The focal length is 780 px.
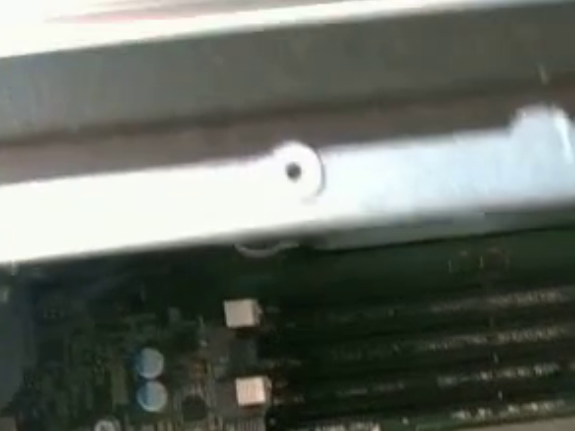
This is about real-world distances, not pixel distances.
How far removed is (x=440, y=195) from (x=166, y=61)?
27 millimetres

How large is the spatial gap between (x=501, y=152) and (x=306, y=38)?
0.81 inches

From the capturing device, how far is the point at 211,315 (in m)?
0.216

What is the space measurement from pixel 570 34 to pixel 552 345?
0.532 feet

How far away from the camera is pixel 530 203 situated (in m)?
0.073

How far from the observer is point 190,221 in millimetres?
70

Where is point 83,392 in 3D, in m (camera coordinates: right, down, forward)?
(-0.057, 0.049, 0.211)

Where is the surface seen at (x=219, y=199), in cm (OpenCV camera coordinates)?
(-0.6, -0.1, 7.1)

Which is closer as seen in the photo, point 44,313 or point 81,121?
point 81,121

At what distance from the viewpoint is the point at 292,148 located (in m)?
0.071

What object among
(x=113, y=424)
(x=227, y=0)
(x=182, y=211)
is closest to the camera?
(x=182, y=211)

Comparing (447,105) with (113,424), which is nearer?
(447,105)

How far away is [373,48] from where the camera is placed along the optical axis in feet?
0.236

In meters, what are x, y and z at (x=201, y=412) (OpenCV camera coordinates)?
(-0.024, 0.054, 0.211)

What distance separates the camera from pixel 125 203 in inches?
2.76

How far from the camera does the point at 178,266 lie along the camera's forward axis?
21.7cm

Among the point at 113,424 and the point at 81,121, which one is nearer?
the point at 81,121

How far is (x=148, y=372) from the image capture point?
20.6cm

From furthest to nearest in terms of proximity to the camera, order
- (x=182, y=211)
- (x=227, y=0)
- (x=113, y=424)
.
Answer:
(x=227, y=0) → (x=113, y=424) → (x=182, y=211)

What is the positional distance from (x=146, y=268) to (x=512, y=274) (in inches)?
4.03

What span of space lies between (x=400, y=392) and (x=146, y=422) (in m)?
0.071

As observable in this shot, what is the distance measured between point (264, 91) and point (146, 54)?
0.011 metres

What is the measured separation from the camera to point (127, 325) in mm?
215
